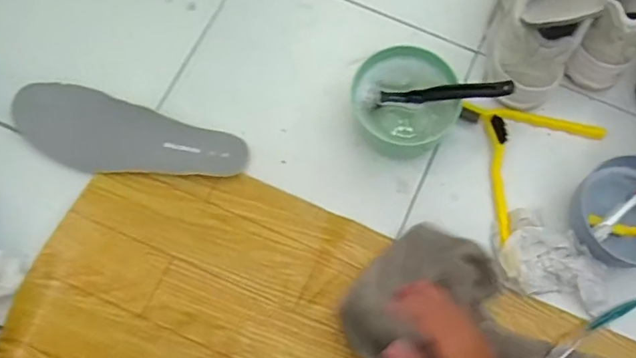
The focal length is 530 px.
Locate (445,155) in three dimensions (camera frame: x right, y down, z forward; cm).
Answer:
(14.1, -2.6, 57.0)

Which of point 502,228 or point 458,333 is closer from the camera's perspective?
point 458,333

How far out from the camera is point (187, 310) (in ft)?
1.759

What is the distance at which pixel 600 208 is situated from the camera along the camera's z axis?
0.500 meters

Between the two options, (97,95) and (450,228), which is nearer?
(450,228)

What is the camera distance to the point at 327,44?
617mm

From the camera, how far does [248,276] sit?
54.2cm

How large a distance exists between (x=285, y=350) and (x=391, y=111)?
26.4cm

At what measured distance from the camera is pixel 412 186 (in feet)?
1.851

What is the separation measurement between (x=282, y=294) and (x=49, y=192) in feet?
0.867

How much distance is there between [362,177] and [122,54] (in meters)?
0.304

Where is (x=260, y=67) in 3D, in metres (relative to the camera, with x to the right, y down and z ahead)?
(-0.063, -0.125, 0.613)

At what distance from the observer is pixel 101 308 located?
0.540 m

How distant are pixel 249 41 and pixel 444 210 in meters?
0.294

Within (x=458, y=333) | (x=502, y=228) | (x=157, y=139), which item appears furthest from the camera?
(x=157, y=139)

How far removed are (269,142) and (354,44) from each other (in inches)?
5.97

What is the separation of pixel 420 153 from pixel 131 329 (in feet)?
1.120

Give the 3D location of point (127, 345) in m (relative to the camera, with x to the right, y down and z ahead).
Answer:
(-0.181, 0.161, 0.530)

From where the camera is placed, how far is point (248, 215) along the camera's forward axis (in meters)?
0.561

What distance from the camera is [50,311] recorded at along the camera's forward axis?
53.6 cm

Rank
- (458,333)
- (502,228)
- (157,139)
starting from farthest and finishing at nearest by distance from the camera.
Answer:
1. (157,139)
2. (502,228)
3. (458,333)

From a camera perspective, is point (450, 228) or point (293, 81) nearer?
point (450, 228)

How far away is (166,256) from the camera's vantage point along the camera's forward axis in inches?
21.85
